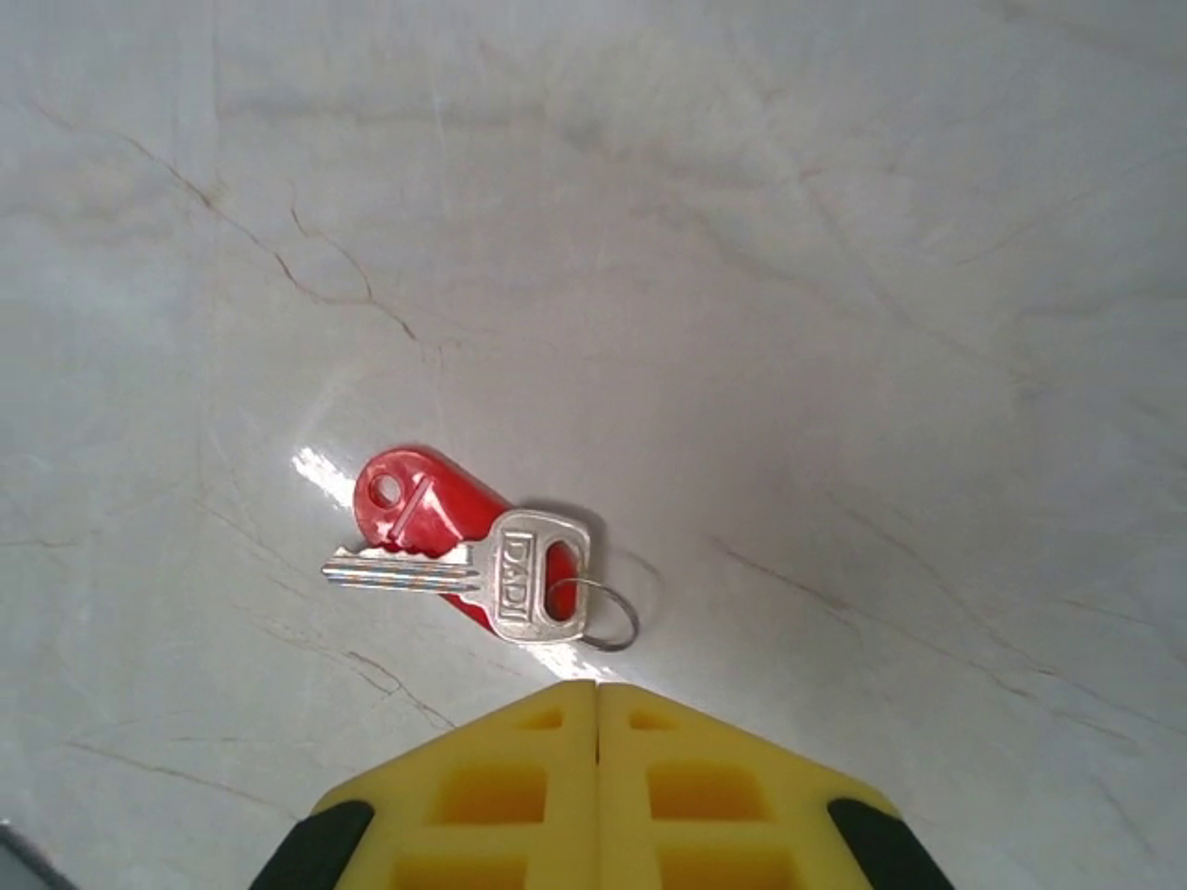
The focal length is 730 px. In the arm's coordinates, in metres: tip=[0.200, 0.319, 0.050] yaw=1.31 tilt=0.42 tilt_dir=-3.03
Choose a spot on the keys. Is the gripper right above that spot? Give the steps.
Keys: pixel (466, 551)
Going straight down, the gripper lands at: (632, 620)
Offset right in the image ≈ -0.031 m
Offset up in the image ≈ 0.012 m
Image right, in the arm's axes = (cos(yaw), sin(yaw)) = (cos(1.31), sin(1.31)) = (0.258, 0.966)
Image up, in the arm's axes = (-sin(yaw), cos(yaw)) = (-0.966, 0.258)
Move = offset right · image right + offset up · image up = -0.031 · (0.258, 0.966) + 0.012 · (-0.966, 0.258) = (-0.020, -0.027) m
New position = tip + move = (0.200, 0.319) + (-0.020, -0.027) = (0.180, 0.292) m
Length of the move = √((-0.020)² + (-0.027)²) = 0.034 m
Lined up (within 0.02 m)? 0.034 ≥ 0.02, so no
